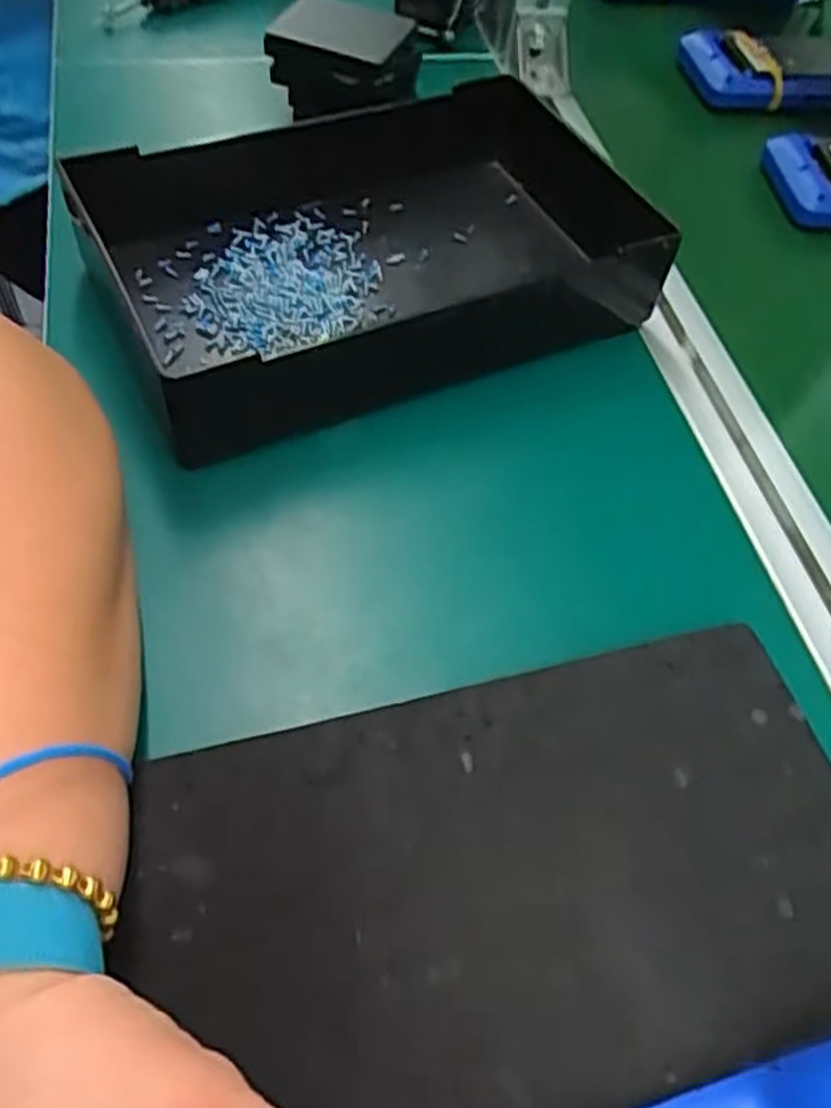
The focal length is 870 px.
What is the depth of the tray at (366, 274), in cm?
43.3
